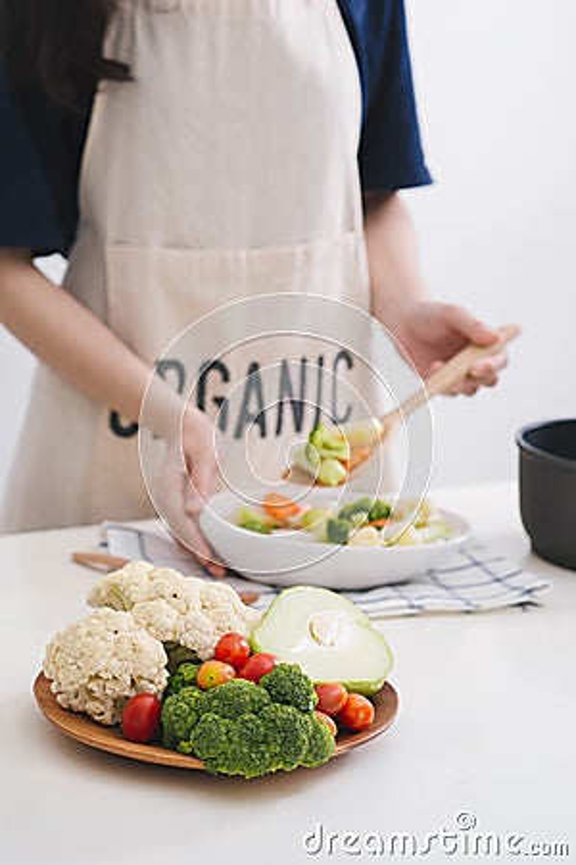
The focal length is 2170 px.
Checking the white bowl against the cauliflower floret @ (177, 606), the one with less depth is the cauliflower floret.
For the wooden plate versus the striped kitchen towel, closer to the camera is the wooden plate.
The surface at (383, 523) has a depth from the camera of 200 cm.
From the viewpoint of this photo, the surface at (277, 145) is 241 cm away.
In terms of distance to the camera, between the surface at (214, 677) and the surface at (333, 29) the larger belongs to the surface at (333, 29).
